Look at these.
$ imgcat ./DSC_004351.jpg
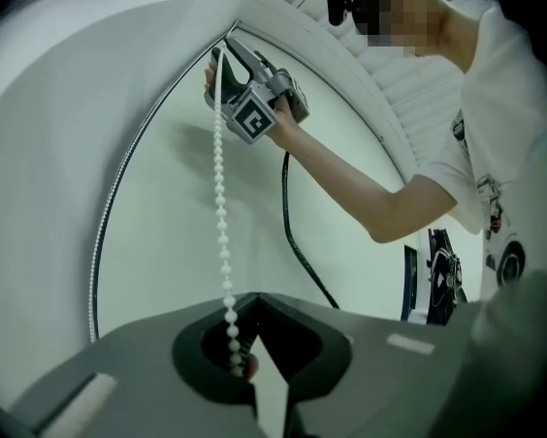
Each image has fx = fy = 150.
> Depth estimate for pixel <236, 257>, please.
243 millimeters.
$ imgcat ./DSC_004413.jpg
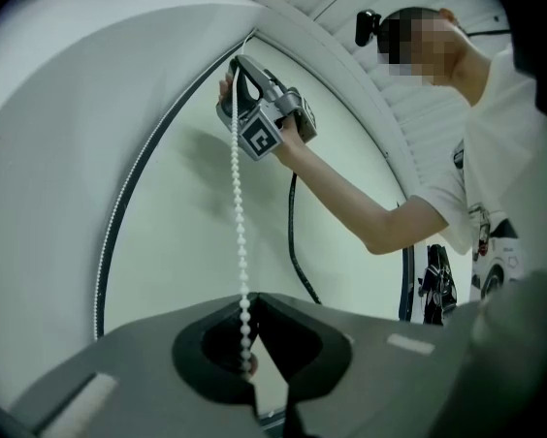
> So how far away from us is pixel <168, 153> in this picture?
203 millimeters.
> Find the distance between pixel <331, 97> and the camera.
838 millimeters.
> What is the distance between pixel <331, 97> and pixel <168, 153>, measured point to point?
1145 millimeters.
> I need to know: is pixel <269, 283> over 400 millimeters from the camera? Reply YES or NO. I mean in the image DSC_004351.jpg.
NO.
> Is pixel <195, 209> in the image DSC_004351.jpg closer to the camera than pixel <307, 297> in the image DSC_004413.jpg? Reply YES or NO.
YES.
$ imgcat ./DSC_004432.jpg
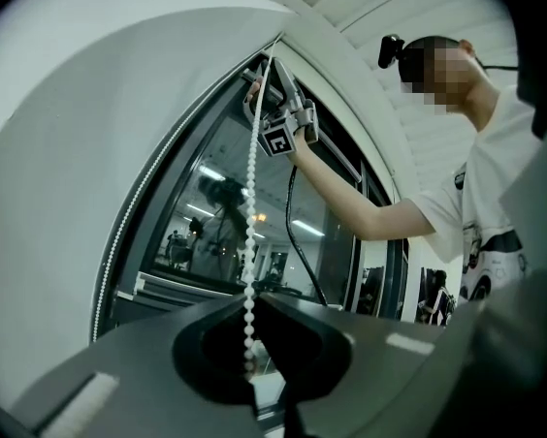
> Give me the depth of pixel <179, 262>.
245 millimeters.
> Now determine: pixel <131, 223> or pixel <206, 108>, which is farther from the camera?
Pixel <206, 108>.
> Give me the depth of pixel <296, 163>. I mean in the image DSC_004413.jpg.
236 millimeters.
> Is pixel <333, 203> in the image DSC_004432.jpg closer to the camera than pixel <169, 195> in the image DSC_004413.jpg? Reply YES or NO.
NO.
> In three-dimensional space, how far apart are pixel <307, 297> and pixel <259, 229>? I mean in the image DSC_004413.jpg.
193 millimeters.
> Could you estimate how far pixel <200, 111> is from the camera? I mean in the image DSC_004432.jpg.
281 millimeters.
